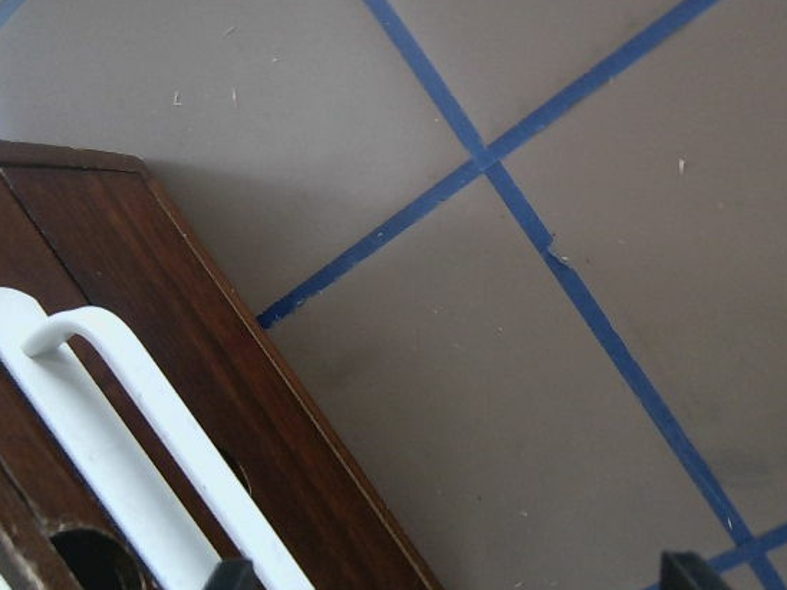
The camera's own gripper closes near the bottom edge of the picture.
[request] Which horizontal and vertical shift centers the end effector on the handle at x=29, y=339 (metres)? Round it.
[reply] Left: 0.14 metres / up: 0.05 metres.
[request] What's the remaining forward stroke to the handle at x=29, y=339 (metres)? Round it.
[reply] 0.07 metres.
